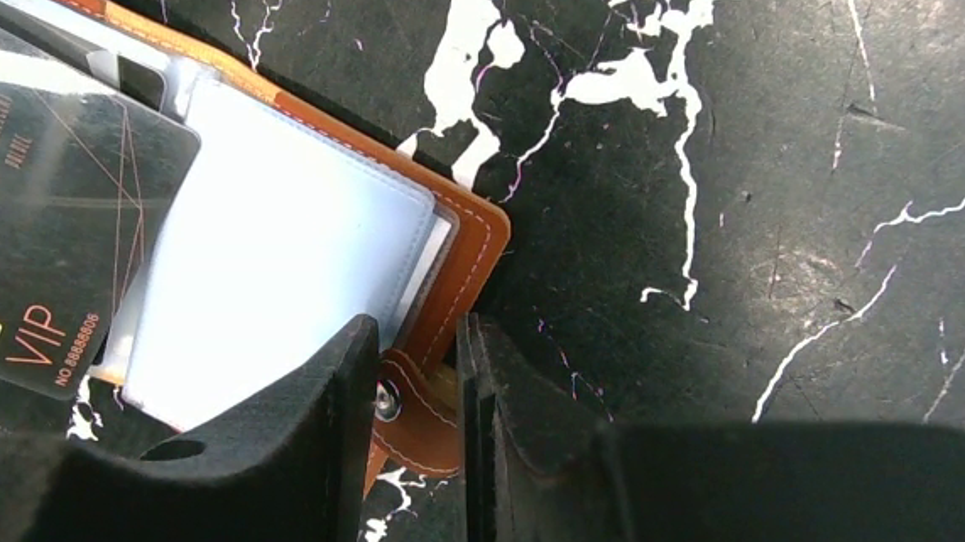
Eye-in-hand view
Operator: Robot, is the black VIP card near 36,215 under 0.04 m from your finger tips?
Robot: no
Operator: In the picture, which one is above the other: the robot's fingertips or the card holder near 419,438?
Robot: the robot's fingertips
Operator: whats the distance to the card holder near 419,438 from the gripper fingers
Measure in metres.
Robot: 0.03
